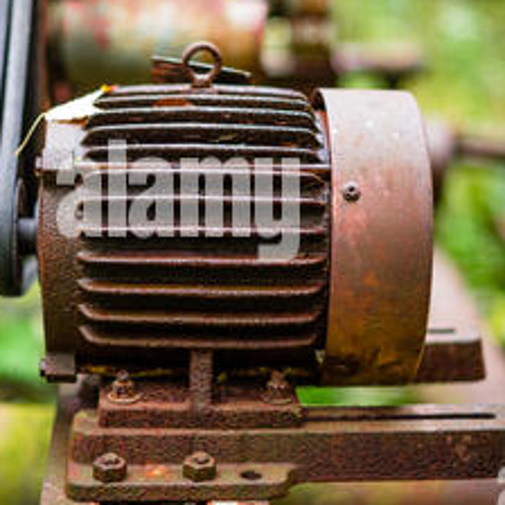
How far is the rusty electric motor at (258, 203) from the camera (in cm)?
170.0
